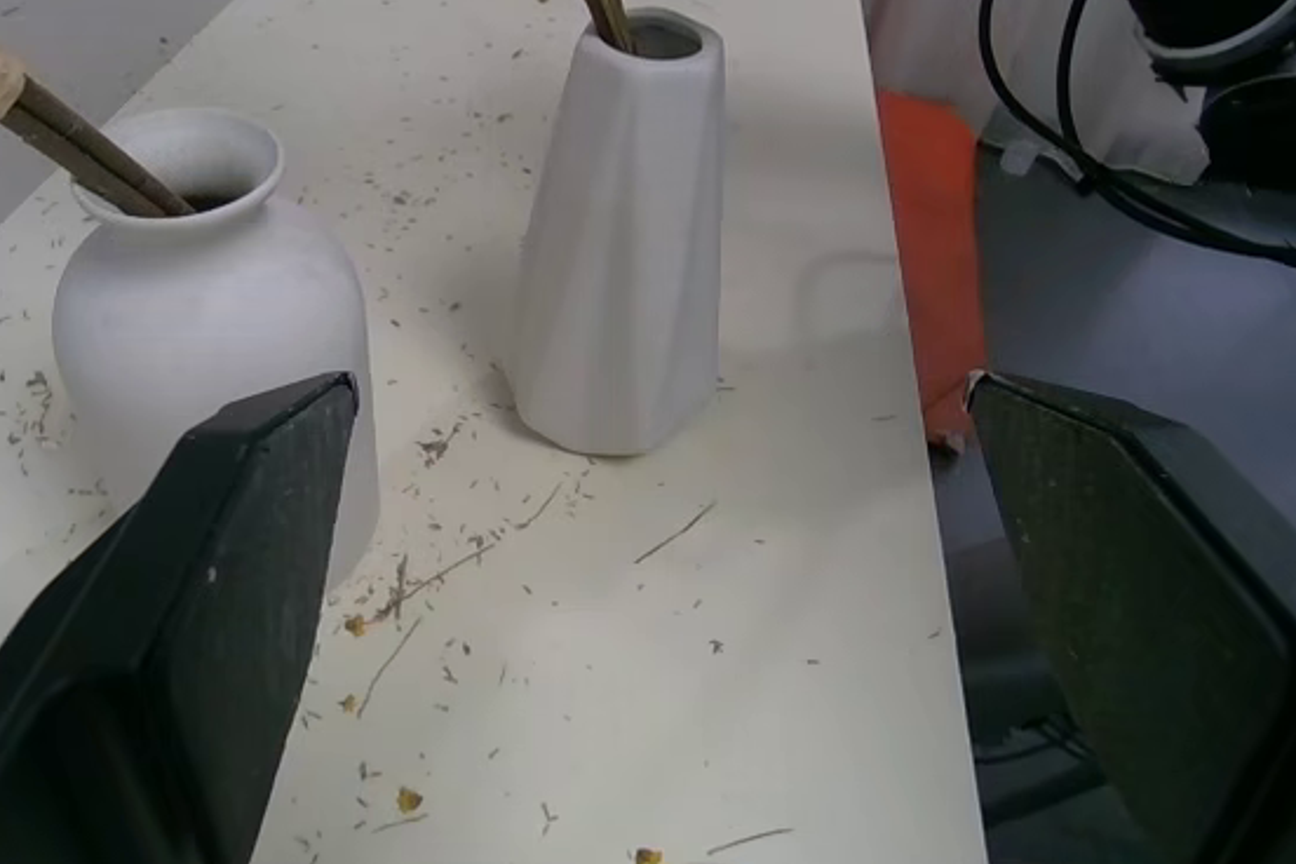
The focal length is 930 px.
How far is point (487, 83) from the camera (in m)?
0.508
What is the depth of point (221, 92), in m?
0.474
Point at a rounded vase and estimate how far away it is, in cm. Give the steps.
Location: (207, 325)
Endpoints: (58, 361), (367, 339)
Apparent size = √((367 - 58)² + (361 - 339)²) = 310 px
Actual size ≈ 7.3 cm
Distance = focal length · actual size / apparent size = 930 · 7.3 / 310 = 21.9 cm
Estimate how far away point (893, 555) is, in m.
0.314
